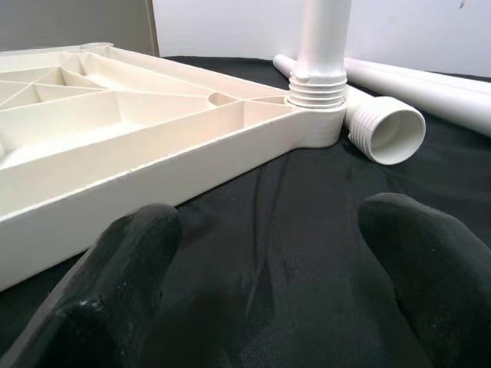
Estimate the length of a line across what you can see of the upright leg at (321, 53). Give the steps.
Real size ~ 3.3 cm
Opposite edges: (299, 51), (343, 55)
Apparent size = sqrt((343 - 299)**2 + (55 - 51)**2) = 44 px
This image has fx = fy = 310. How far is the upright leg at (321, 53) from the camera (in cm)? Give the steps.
Distance = focal length * real size / apparent size = 310 * 3.3 / 44 = 23.2 cm
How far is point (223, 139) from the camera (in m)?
0.181
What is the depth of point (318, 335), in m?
0.116
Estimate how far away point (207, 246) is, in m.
0.156
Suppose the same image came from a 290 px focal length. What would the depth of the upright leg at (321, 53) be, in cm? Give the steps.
Distance = focal length * real size / apparent size = 290 * 3.3 / 44 = 21.8 cm
